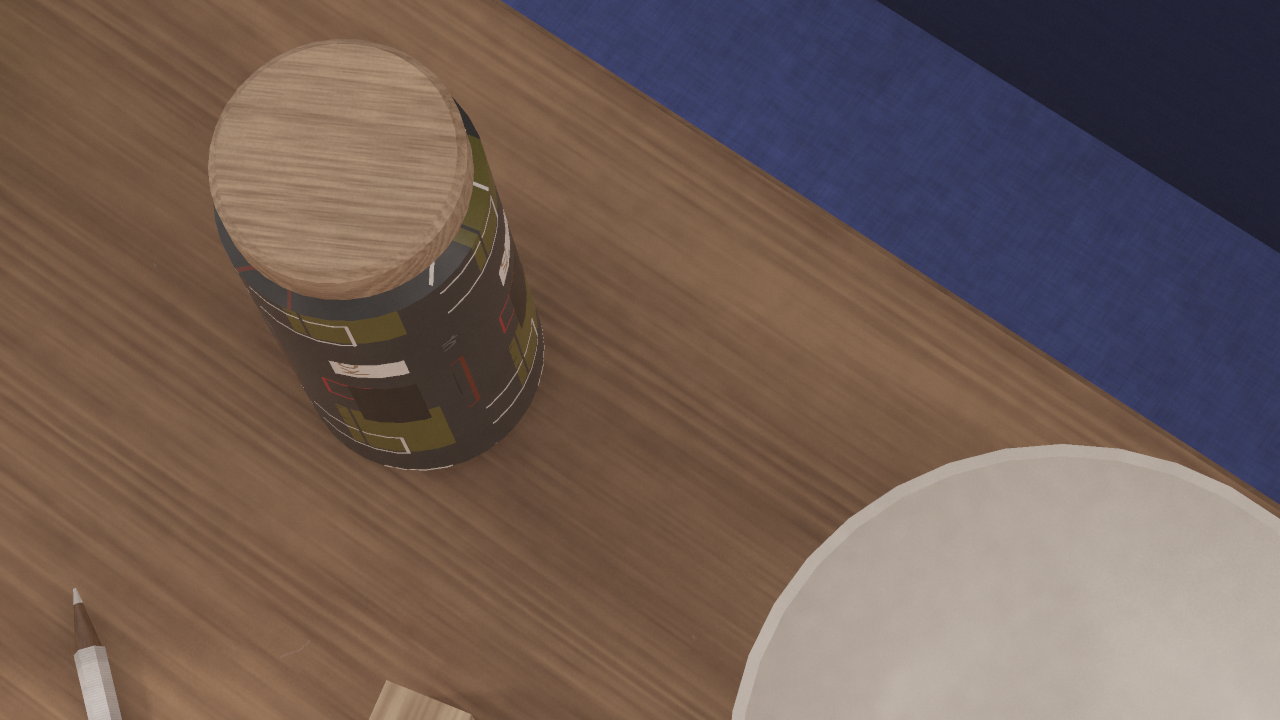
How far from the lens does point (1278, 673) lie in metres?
0.819

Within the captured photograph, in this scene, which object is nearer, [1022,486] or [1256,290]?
[1022,486]

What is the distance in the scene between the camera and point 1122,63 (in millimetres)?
1448

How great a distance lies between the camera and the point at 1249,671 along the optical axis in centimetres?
82.4

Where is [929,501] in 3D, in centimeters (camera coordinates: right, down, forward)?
(6.8, 3.3, 81.4)

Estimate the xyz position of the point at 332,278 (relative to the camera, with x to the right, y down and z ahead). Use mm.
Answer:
(-65, -17, 735)

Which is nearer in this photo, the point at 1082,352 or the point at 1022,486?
the point at 1022,486

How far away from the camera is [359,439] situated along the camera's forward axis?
2.785ft

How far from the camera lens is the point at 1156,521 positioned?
0.820 meters

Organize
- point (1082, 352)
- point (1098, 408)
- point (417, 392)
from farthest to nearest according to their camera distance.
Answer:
point (1082, 352)
point (1098, 408)
point (417, 392)

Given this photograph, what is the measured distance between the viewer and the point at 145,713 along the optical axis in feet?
2.813

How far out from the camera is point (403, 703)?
0.830 meters

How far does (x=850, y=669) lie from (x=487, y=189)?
155 mm

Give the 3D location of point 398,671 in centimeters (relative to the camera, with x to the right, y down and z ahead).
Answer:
(-6.0, 7.7, 85.6)

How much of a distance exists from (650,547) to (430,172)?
0.512 feet

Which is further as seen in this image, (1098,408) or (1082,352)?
(1082,352)

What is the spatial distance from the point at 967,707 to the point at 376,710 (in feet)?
0.468

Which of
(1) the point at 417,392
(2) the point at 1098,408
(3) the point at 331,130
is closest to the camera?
(3) the point at 331,130

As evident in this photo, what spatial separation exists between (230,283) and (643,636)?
0.468 feet

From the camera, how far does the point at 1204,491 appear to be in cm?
80.4

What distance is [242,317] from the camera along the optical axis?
2.912 feet

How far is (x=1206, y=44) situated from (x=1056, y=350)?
7.40 inches

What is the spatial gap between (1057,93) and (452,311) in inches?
31.28
